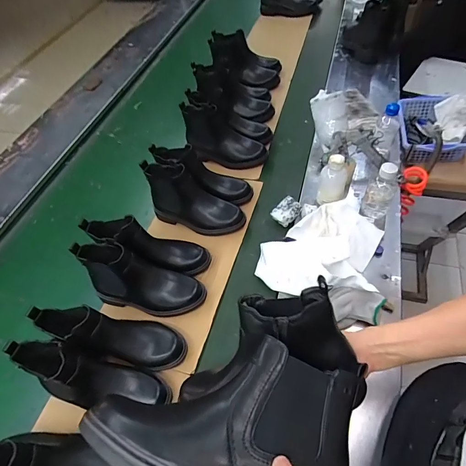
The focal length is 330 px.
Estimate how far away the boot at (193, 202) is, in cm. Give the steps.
Endpoints: (142, 161), (236, 231)
True size ≈ 28.5 cm
Size in pixels = √((236 − 142)² + (231 − 161)²) = 117 px
Depth = focal length × true size / size in pixels = 330 × 28.5 / 117 = 80.4 cm
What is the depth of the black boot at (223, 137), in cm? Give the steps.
Endpoints: (180, 103), (262, 164)
True size ≈ 28.5 cm
Size in pixels = √((262 − 180)² + (164 − 103)²) = 102 px
Depth = focal length × true size / size in pixels = 330 × 28.5 / 102 = 92.2 cm
